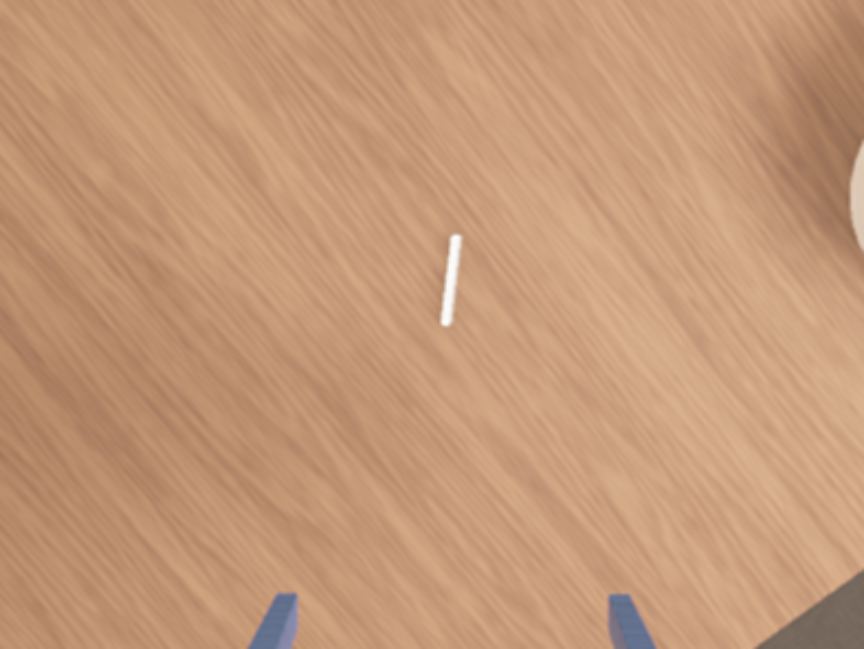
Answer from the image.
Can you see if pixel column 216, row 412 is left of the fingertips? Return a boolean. True
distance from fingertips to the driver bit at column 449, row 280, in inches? Distance is 5 inches.
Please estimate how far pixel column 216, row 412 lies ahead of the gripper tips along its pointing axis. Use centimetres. 10 centimetres more.
